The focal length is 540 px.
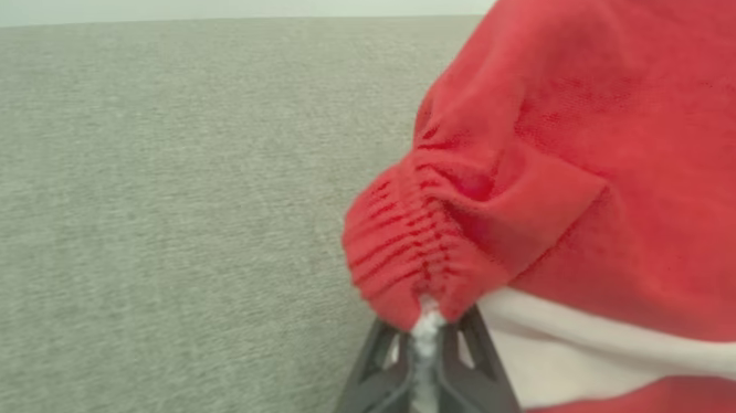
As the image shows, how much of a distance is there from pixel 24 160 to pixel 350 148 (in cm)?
11.8

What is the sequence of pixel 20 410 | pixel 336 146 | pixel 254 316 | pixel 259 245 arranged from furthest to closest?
pixel 336 146
pixel 259 245
pixel 254 316
pixel 20 410

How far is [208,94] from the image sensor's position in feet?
0.84

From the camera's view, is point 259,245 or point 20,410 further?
point 259,245

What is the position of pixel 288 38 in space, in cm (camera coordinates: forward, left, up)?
(33.3, 4.4, 9.7)

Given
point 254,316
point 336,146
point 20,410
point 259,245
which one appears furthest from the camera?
point 336,146

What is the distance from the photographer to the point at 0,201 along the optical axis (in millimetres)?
183

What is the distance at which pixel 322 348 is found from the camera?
5.85 inches

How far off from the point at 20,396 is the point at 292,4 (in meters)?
0.47

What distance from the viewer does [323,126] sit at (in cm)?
24.0

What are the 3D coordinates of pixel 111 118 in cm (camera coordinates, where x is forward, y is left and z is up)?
(23.0, 10.2, 3.4)

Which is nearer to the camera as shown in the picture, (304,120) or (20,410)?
(20,410)

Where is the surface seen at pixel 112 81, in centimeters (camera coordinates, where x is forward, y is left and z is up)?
(25.9, 11.4, 5.5)

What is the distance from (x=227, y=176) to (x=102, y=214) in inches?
1.72

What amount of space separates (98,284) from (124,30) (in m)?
0.21

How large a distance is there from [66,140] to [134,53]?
0.09m

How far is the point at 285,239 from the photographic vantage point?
18.1 centimetres

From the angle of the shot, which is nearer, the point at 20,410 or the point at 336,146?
the point at 20,410

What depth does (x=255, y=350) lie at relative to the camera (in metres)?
0.15

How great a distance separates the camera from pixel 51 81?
0.835 feet

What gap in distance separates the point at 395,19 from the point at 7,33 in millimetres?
231

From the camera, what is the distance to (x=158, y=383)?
13.5 centimetres

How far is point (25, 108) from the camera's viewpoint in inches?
9.10
